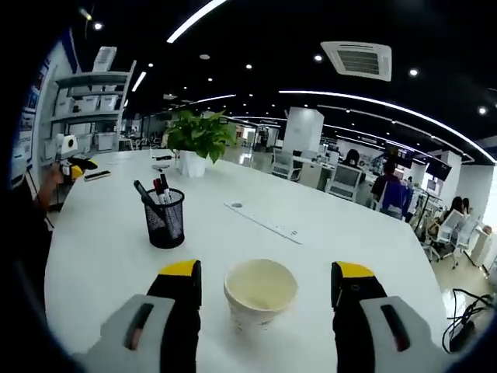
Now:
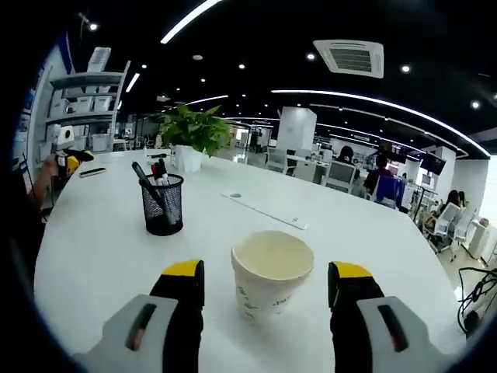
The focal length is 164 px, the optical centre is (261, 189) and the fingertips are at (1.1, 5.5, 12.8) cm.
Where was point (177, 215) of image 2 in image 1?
[179, 229]
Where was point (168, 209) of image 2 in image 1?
[170, 223]
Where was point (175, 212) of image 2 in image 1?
[176, 226]
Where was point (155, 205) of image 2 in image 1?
[158, 218]
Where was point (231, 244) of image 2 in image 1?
[226, 268]
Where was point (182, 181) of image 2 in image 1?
[183, 198]
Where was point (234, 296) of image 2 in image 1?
[229, 312]
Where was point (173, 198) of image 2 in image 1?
[175, 212]
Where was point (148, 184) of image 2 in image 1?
[150, 202]
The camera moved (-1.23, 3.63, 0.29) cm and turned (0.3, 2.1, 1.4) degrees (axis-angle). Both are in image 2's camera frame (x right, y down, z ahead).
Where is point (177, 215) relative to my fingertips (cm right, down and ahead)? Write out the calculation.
Same point in image 1: (179, 229)
Lens distortion: too large to triangulate
Estimated depth ≈ 27.4 cm
Right of the camera ≈ -15.6 cm
Down from the camera ≈ 4.9 cm
From the fingertips = (right, down, depth) − fingertips = (-15.6, 4.9, 27.4) − (1.1, 5.5, 12.8) = (-16.7, -0.6, 14.6) cm
Between the fingers? no
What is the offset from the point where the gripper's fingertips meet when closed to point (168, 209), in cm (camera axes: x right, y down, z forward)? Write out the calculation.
Same point in image 1: (170, 223)
Lens distortion: too large to triangulate
Estimated depth ≈ 25.1 cm
Right of the camera ≈ -16.1 cm
Down from the camera ≈ 3.5 cm
From the fingertips = (right, down, depth) − fingertips = (-16.1, 3.5, 25.1) − (1.1, 5.5, 12.8) = (-17.2, -2.0, 12.3) cm
Between the fingers? no
